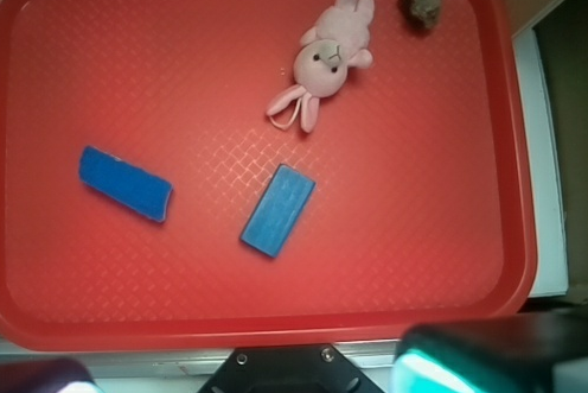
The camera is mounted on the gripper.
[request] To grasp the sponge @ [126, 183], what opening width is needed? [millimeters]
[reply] 29 millimeters
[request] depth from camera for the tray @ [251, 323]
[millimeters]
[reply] 275 millimeters
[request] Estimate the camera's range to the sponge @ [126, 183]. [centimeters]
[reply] 28 centimeters
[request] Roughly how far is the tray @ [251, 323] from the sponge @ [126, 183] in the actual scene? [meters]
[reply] 0.13 meters
